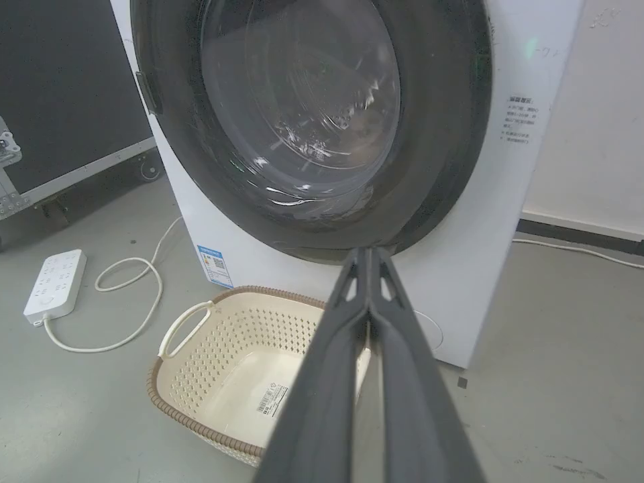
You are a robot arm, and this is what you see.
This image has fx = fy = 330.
**Say the depth of pixel (98, 268). Give it in cm. Leave out the unit.**
95.6

**How far away does pixel (569, 447) sit from the point where this was shot? Give it in cm. Leave out the unit.**
46.8

**Give me the range from the camera to the washing machine door at (308, 114). Give it in cm. Leave out the unit.**
47.1

**Which one is deeper in the image, pixel (237, 192) or pixel (97, 268)?**
pixel (97, 268)

